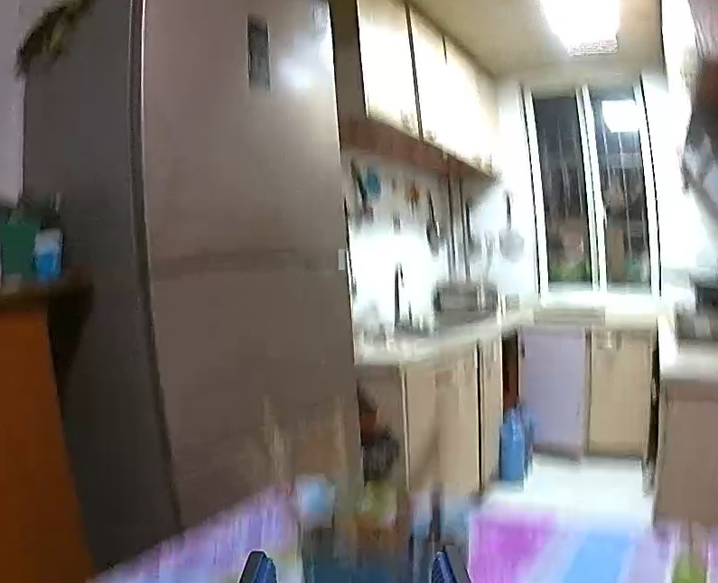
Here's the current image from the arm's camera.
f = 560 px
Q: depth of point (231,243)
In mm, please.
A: about 1048mm
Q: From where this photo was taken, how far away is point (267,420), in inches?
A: about 43.0in
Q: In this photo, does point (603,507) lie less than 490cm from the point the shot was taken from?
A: yes
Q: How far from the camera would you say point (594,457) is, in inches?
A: about 110.2in
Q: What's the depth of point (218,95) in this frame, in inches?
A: about 40.4in
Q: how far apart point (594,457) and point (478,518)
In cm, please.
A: about 245.7cm
